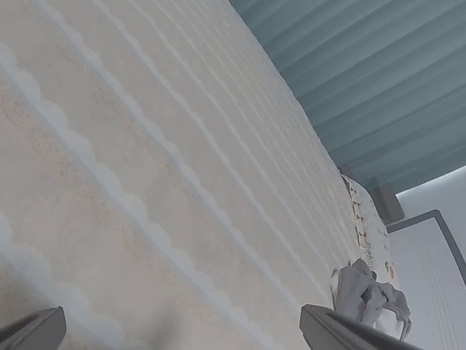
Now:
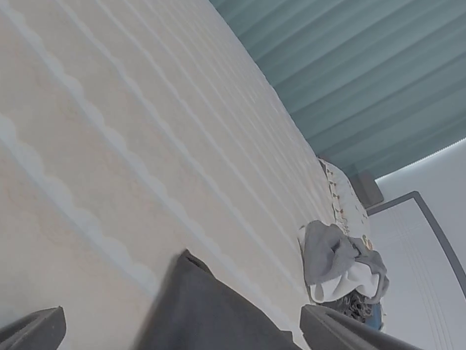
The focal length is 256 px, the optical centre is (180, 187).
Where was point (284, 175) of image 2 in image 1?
[318, 217]
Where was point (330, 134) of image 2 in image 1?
[354, 147]
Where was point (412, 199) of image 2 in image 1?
[432, 217]
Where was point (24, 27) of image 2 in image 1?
[66, 130]
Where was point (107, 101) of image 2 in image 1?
[169, 214]
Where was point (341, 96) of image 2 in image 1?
[366, 110]
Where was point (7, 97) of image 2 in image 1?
[69, 258]
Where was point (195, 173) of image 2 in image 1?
[251, 265]
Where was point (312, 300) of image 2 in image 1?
hidden
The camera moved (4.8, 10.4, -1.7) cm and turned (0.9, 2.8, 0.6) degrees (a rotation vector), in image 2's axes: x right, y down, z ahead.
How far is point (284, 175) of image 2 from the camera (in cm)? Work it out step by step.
In image 1: (318, 217)
Lens distortion: too large to triangulate
Depth ≈ 58.1 cm
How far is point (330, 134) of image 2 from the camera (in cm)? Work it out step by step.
In image 1: (354, 147)
Lens distortion: too large to triangulate
Depth ≈ 149.3 cm
